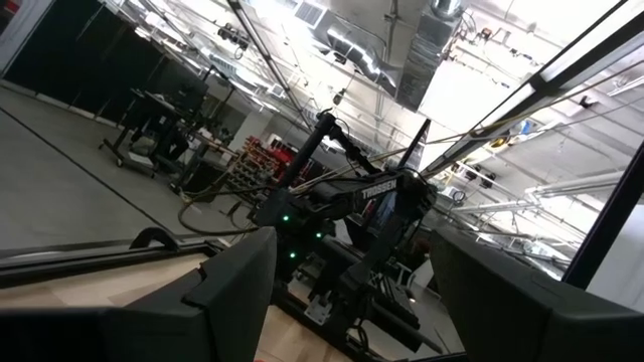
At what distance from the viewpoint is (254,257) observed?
81 millimetres

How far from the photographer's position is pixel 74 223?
191.5 centimetres

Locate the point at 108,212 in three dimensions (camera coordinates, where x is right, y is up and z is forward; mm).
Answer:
(-1518, -200, 2263)

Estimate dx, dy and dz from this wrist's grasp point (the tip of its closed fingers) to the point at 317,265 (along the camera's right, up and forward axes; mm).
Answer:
(-30, -206, 788)

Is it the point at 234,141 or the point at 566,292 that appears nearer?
the point at 566,292

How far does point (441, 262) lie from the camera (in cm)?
9.8

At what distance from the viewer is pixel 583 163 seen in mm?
3428

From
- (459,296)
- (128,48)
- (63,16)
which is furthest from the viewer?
(128,48)

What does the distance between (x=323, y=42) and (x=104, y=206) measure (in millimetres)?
2709

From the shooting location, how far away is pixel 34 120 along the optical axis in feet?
10.093

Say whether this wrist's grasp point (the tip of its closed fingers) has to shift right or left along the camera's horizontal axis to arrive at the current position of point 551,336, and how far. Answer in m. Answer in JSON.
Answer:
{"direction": "right", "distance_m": 0.030}

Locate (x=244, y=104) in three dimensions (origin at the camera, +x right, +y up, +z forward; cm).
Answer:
(-118.6, 117.7, 477.7)

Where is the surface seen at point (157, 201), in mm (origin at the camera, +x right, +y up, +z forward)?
(-1532, -159, 2968)

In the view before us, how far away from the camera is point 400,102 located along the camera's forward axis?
12.840 ft

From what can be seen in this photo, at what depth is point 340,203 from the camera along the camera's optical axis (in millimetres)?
597

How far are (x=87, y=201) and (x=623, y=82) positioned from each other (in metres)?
4.078

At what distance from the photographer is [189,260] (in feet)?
2.349

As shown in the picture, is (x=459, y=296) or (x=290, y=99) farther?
(x=290, y=99)

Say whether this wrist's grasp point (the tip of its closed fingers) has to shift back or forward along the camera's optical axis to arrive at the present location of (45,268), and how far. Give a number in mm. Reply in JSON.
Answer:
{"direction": "forward", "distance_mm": 317}

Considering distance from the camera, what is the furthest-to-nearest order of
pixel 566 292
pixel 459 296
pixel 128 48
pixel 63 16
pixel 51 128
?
pixel 128 48 → pixel 63 16 → pixel 51 128 → pixel 459 296 → pixel 566 292

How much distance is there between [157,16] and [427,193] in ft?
15.888

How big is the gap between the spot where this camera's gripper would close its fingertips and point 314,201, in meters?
0.484

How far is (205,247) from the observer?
817 mm

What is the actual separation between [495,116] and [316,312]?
2804 millimetres

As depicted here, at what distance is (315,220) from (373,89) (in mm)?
4294

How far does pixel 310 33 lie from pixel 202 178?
212.6 cm
